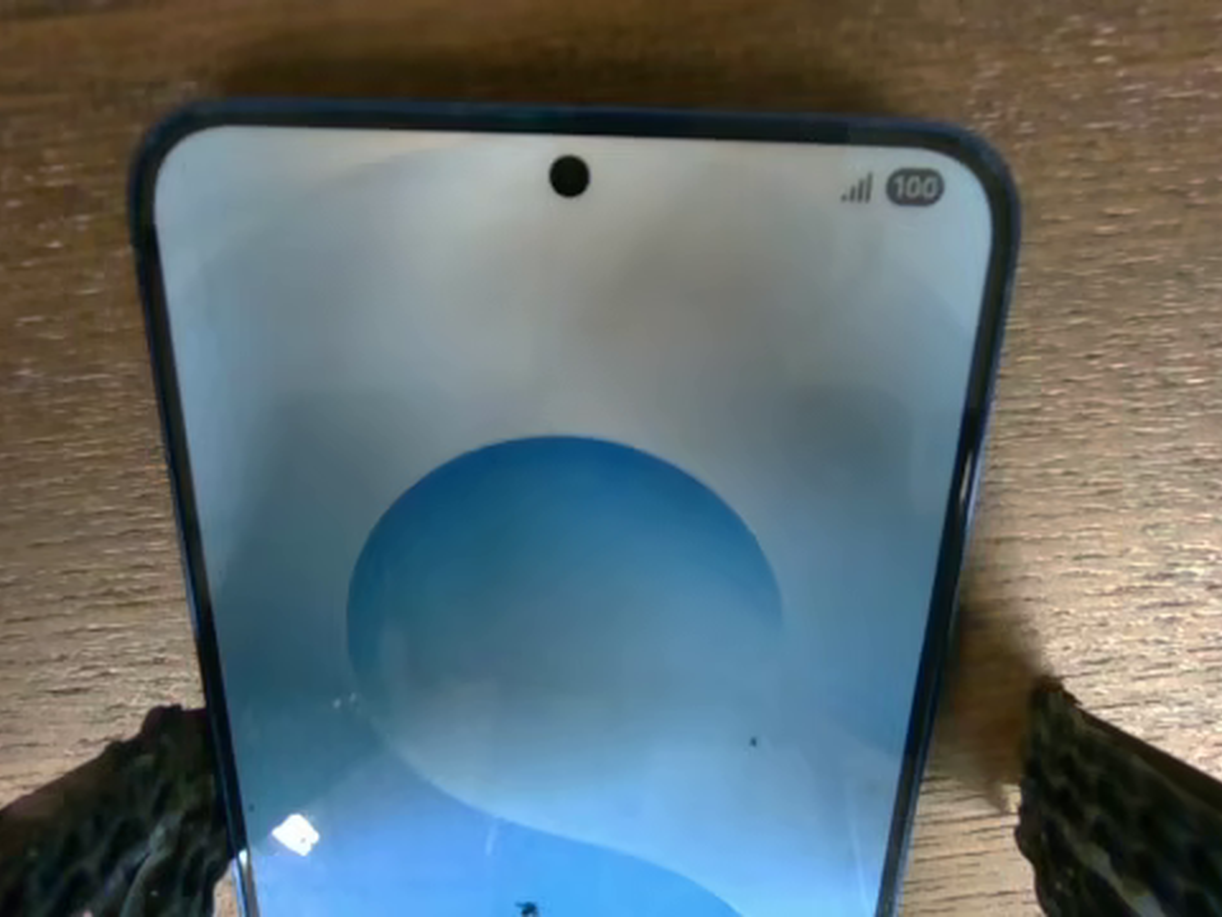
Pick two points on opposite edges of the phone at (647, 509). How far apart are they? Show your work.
Actual size ≈ 7.7 cm
Edges: (179, 509), (971, 509)
Apparent size = 971 − 179 = 792 px
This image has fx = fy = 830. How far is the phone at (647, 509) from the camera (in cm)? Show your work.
Distance = focal length × actual size ÷ apparent size = 830 × 7.7 ÷ 792 = 8.1 cm
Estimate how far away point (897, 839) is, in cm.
9.3
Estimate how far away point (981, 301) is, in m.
0.073
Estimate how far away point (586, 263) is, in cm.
7.2
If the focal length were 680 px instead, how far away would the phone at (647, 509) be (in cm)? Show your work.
Distance = focal length × actual size ÷ apparent size = 680 × 7.7 ÷ 792 = 6.6 cm
